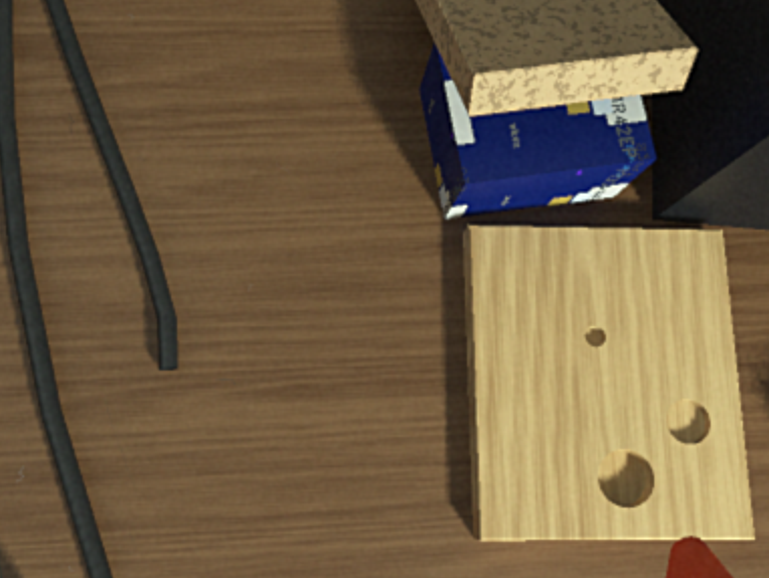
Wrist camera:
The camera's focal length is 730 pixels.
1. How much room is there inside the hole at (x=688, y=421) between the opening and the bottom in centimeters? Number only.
0.3
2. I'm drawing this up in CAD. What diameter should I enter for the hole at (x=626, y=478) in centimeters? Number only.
1.8
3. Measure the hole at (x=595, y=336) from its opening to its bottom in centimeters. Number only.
0.3
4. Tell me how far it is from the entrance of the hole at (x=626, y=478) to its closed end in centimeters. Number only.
0.6
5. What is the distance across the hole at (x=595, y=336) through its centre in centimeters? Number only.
0.7
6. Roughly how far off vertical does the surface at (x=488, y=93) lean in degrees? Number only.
27
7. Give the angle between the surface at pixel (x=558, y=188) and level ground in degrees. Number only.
90
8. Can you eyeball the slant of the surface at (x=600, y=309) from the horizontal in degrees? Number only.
0
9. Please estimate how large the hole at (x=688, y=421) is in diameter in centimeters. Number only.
1.4
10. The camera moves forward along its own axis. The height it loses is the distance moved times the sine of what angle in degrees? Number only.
74
